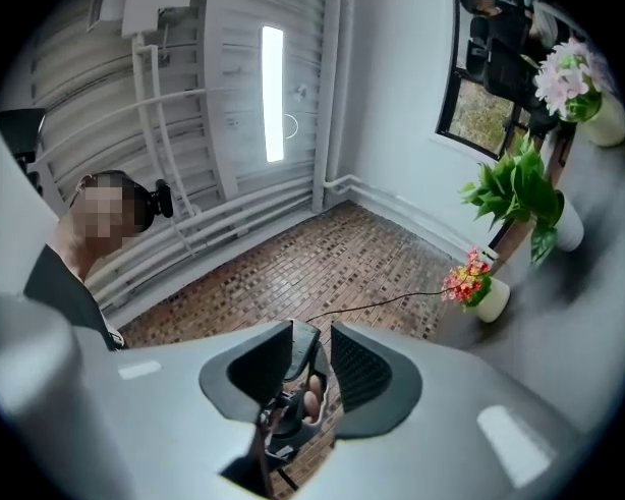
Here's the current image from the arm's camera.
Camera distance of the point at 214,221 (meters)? 1.602
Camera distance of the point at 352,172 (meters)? 2.367
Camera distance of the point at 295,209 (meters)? 2.348
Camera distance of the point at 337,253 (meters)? 1.783
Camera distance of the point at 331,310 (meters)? 1.290
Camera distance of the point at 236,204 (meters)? 1.494
